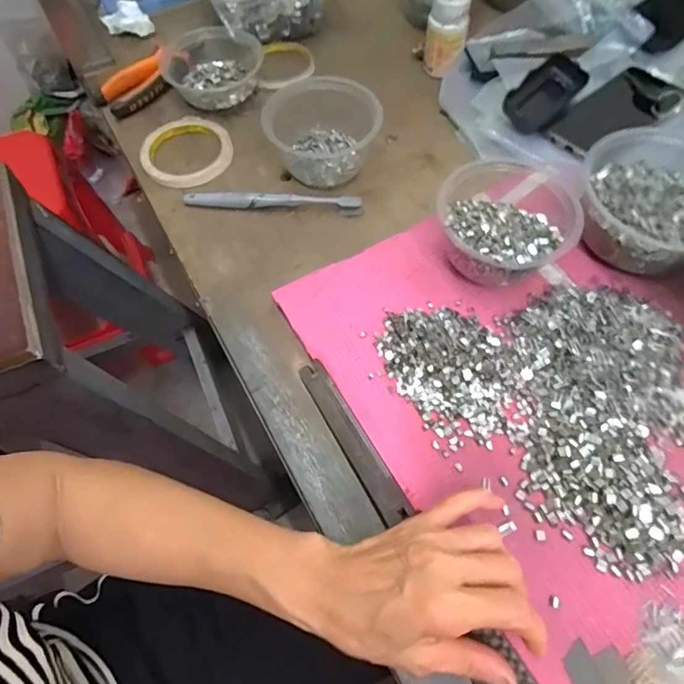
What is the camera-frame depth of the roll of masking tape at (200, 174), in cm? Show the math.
Edges: (139, 152), (233, 152)
Real size across the line of sight: about 10.3 cm
Size in the image = 233 - 139 = 94 px
Focal length: about 490 px
Distance from the camera = focal length * real size / size in the image = 490 * 10.3 / 94 = 53.7 cm
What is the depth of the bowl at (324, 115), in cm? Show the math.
Edges: (260, 124), (382, 124)
Real size across the line of sight: about 12.3 cm
Size in the image = 382 - 260 = 122 px
Distance from the camera = focal length * real size / size in the image = 490 * 12.3 / 122 = 49.4 cm
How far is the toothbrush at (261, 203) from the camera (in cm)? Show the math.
Edges: (182, 197), (362, 205)
Real size across the line of sight: about 18.2 cm
Size in the image = sqrt((362 - 182)^2 + (205 - 197)^2) = 180 px
Distance from the camera = focal length * real size / size in the image = 490 * 18.2 / 180 = 49.5 cm
